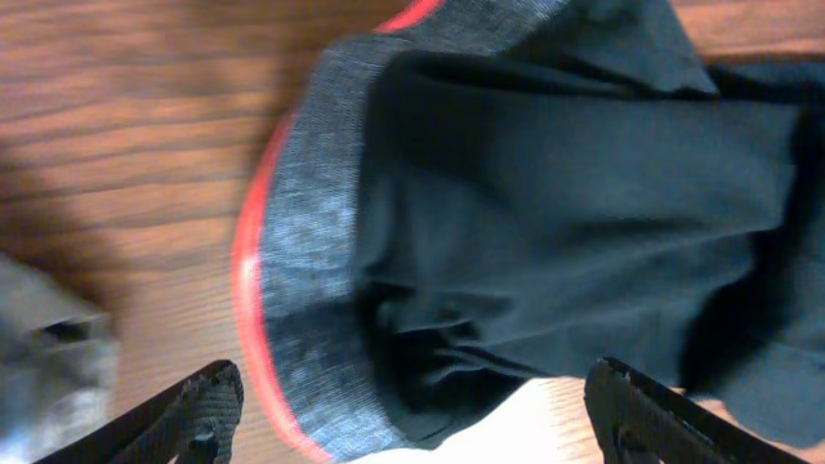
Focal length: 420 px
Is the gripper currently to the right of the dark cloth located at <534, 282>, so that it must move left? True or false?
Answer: false
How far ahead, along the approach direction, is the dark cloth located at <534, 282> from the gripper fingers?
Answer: Something like 8.8 centimeters.
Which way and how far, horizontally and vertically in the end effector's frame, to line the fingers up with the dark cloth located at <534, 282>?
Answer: Go 5.4 centimeters right and 3.0 centimeters down.
